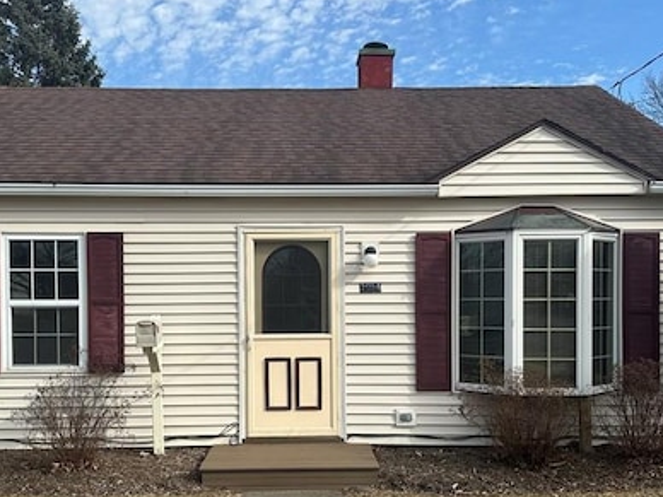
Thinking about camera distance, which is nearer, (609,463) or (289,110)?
(609,463)

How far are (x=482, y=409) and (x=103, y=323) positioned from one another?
3775 millimetres

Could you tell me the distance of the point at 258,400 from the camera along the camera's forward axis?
661 centimetres

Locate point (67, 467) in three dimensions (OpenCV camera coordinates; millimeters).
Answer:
(-2346, 1940, 5718)

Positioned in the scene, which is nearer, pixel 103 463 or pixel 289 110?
pixel 103 463

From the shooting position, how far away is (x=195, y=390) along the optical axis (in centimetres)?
659

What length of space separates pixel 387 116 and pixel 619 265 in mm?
3361

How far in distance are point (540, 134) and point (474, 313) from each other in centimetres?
187

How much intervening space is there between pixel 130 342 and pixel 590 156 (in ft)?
16.0

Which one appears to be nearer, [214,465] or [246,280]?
[214,465]

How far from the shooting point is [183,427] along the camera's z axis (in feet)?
21.5

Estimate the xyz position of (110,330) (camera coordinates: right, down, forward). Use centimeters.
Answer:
(-218, 81, 648)

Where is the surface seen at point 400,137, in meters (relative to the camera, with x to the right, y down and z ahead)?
(0.79, -1.26, 7.90)

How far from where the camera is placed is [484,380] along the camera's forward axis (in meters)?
6.34

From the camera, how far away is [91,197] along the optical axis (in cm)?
656

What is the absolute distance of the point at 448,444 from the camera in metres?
6.69

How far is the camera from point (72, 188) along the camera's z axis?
6481 millimetres

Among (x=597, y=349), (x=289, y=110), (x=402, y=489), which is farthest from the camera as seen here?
(x=289, y=110)

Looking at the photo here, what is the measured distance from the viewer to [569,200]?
6865mm

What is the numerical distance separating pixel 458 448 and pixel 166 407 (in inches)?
117

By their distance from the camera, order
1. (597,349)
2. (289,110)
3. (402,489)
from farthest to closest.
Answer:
(289,110) → (597,349) → (402,489)

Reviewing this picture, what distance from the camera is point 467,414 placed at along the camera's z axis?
660cm

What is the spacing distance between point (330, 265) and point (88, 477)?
301cm
